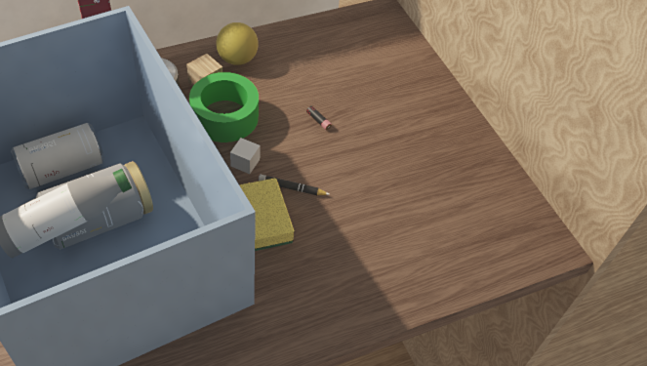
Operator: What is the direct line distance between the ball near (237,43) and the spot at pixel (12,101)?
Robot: About 38.1 cm.
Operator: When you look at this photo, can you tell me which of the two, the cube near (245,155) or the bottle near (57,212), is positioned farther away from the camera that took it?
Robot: The cube, it's more distant.
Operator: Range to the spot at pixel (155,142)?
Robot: Roughly 114.6 cm.
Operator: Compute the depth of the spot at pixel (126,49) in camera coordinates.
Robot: Around 105.8 cm.
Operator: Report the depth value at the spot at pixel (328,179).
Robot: The spot at pixel (328,179) sits about 113.3 cm away.
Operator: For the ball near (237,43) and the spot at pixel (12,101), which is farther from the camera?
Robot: The farther one is the ball near (237,43).
